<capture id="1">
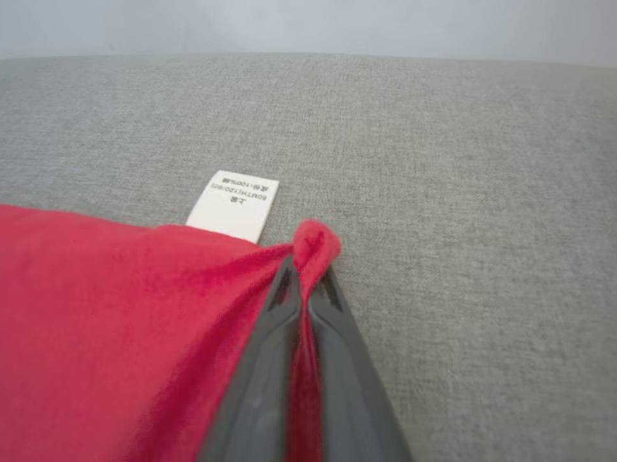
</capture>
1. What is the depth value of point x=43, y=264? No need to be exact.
11 centimeters
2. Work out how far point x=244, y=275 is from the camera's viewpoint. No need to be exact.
11 centimeters
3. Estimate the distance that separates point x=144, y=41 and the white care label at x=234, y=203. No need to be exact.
38 centimeters
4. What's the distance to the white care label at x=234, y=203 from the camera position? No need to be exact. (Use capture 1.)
13 centimeters
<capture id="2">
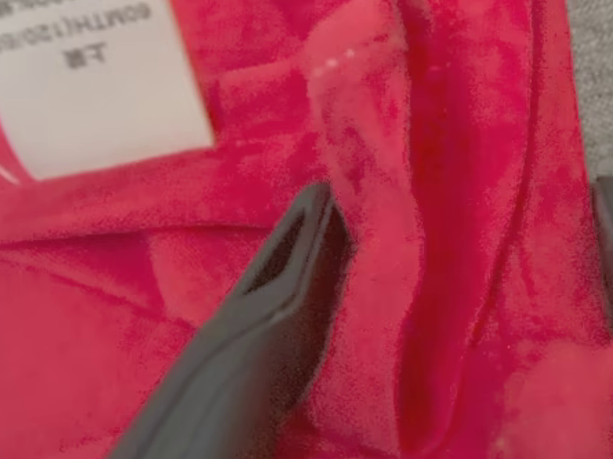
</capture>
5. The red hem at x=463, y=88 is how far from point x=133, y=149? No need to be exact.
5 centimeters
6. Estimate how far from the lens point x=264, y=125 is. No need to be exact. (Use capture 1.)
17 centimeters
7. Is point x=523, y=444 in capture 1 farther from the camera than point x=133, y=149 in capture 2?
No
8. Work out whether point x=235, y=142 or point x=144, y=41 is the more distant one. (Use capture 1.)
Point x=144, y=41
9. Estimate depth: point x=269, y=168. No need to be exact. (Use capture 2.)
11 centimeters
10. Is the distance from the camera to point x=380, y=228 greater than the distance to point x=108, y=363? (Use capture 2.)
No
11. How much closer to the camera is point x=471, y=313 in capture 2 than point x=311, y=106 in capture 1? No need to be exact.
9 centimeters
